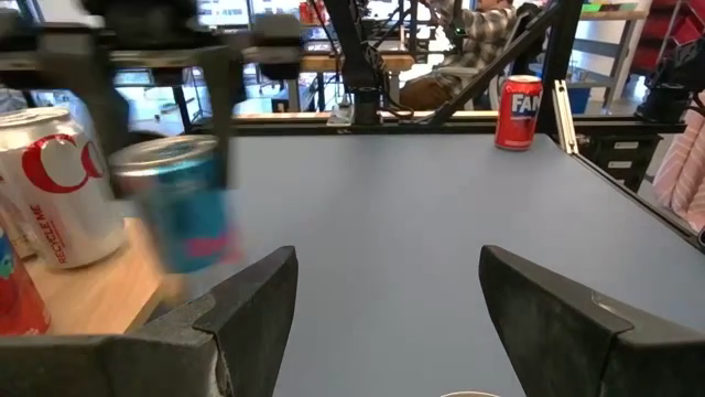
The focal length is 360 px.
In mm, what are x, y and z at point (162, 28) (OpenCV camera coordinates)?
(-112, -101, 204)

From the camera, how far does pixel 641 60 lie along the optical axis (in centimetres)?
442.1

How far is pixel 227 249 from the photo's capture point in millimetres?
225

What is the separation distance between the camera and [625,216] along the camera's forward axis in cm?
45.5

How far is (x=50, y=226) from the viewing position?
271 mm

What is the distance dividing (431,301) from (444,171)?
30.6 cm

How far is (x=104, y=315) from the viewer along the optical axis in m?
0.253

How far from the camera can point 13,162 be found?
24.6cm

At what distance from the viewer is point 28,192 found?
256mm

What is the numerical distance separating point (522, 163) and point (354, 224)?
346mm

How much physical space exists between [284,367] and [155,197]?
0.155 meters

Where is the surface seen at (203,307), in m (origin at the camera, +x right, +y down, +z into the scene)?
(-0.029, 0.020, 0.068)

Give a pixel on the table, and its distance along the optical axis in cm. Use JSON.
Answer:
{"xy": [375, 221], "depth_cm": 45.6}

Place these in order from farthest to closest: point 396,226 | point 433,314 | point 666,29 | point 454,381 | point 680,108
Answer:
point 666,29
point 680,108
point 396,226
point 433,314
point 454,381

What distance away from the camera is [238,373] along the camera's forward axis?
67mm

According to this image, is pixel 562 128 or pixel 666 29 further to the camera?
pixel 666 29

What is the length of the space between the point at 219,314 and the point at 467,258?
0.357 m

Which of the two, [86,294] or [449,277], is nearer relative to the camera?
[86,294]
